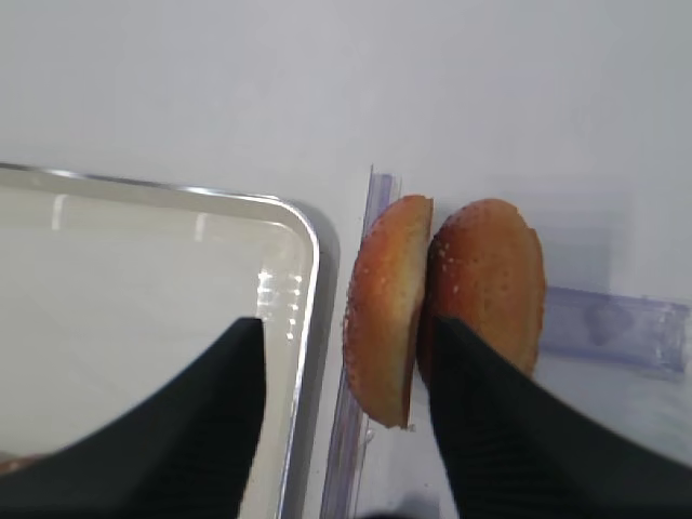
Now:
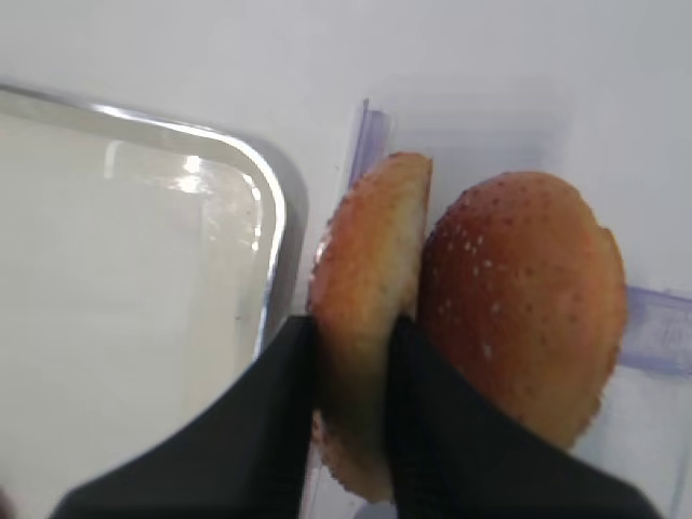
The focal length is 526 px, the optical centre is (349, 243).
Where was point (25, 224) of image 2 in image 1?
[139, 277]
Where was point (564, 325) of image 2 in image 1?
[500, 293]
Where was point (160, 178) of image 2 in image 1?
[231, 237]
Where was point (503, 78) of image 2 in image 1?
[478, 141]
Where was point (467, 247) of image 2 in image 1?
[440, 252]
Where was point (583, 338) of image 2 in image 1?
[514, 301]
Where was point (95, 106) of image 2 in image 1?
[188, 188]
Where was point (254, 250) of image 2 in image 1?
[298, 283]
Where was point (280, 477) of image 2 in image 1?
on the gripper
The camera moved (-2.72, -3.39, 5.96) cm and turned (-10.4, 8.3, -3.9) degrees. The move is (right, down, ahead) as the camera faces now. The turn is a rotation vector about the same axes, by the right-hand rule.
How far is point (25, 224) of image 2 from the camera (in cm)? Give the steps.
Match in image 1: (139, 277)
Lens distortion: small
With the camera's turn undone = (139, 277) rotated by (10.4, -8.3, 3.9) degrees = (44, 162)
Disparity in y = 162 - 224 = -62 px
Pixels from centre = 162 - 243 = -81 px
Depth = (focal length · move down - pixels from centre · move ahead) / disparity = (526 · (-3.39) - (-81) · 5.96) / (-62) = (-1783.14 - (-482.76)) / (-62) = -1300.38 / (-62) = 21.0 cm
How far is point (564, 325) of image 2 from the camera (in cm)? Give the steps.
Match in image 1: (500, 293)
Lens distortion: small
With the camera's turn undone = (500, 293) rotated by (10.4, -8.3, 3.9) degrees = (420, 204)
Disparity in x = 420 - 564 = -144 px
Pixels from centre = 420 - 349 = 71 px
Depth = (focal length · move right - pixels from centre · move ahead) / disparity = (526 · (-2.72) - 71 · 5.96) / (-144) = (-1430.72 - 423.16) / (-144) = -1853.88 / (-144) = 12.9 cm
